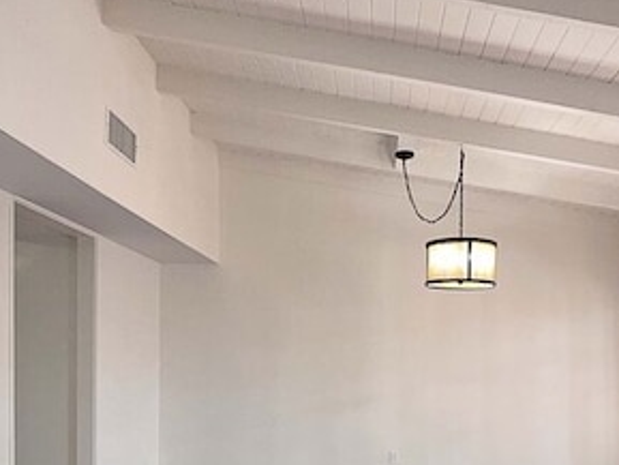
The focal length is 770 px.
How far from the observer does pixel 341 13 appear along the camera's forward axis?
4231mm

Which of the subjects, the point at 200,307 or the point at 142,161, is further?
the point at 200,307

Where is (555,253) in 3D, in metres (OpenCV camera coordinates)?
(2.42, 0.21, 7.40)

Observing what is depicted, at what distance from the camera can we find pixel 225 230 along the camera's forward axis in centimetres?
769

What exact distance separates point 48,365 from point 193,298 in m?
1.72

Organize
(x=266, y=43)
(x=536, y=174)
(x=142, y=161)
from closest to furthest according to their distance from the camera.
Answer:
(x=266, y=43)
(x=142, y=161)
(x=536, y=174)

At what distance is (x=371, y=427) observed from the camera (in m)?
7.32

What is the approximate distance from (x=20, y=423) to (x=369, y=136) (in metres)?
3.65

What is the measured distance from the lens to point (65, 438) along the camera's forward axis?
6.13 meters

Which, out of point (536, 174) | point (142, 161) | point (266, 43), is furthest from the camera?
point (536, 174)

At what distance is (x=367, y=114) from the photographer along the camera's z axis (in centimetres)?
562

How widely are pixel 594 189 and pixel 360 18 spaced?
3.35 m

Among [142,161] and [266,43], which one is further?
[142,161]

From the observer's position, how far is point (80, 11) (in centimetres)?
427

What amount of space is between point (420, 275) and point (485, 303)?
2.26ft

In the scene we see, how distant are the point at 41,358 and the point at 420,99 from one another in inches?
141

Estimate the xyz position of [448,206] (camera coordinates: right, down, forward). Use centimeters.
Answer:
(137, -24, 753)

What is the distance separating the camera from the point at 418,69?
4.41 meters

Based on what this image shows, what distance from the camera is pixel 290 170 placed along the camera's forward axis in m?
7.65

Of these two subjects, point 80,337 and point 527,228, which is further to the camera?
point 527,228

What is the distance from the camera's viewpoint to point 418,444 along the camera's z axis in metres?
7.28

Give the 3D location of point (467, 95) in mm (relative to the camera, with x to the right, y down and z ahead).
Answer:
(1017, -856, 4968)

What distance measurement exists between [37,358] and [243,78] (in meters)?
2.76
